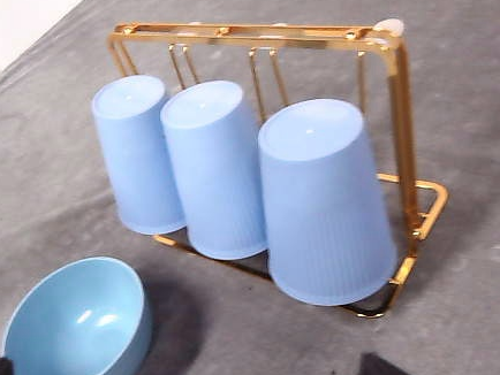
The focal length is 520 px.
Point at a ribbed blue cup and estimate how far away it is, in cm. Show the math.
Position in the image: (332, 246)
Endpoints: (295, 105), (343, 303)
Apparent size = √((343 - 295)² + (303 - 105)²) = 204 px
Actual size ≈ 12.4 cm
Depth = focal length × actual size / apparent size = 520 × 12.4 / 204 = 31.6 cm
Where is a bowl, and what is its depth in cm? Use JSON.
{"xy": [78, 333], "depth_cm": 43.7}
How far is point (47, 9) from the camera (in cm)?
118.0
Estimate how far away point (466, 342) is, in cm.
32.3
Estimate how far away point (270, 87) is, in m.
0.574
